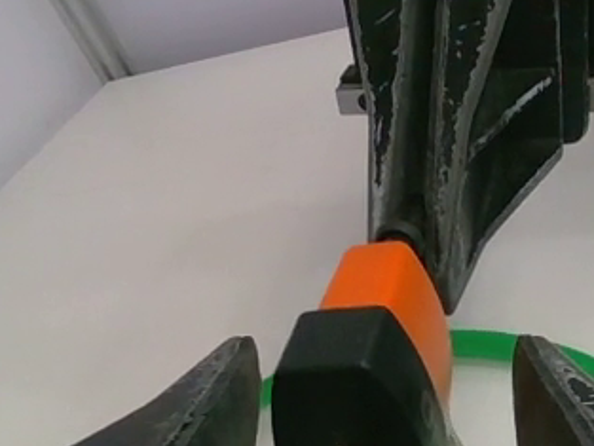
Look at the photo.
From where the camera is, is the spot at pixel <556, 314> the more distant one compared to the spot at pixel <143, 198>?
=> No.
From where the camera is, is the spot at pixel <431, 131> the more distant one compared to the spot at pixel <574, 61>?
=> No.
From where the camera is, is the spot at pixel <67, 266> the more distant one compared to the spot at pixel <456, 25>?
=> Yes.
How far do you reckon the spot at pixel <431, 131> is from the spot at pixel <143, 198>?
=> Approximately 50.6 cm.
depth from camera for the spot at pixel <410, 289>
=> Approximately 13.7 cm.
